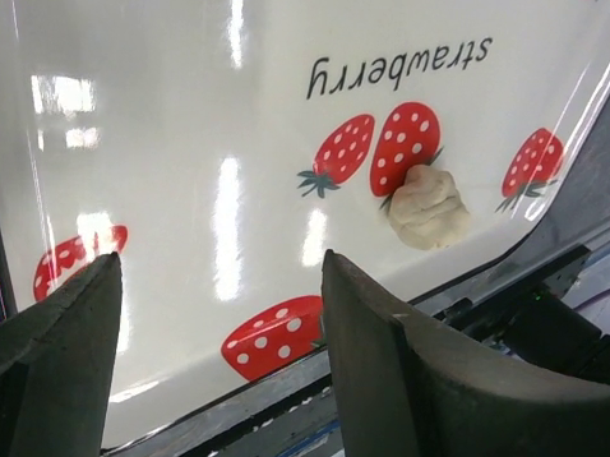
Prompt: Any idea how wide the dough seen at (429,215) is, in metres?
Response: ~0.036 metres

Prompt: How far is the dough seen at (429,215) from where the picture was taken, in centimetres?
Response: ~26.3 centimetres

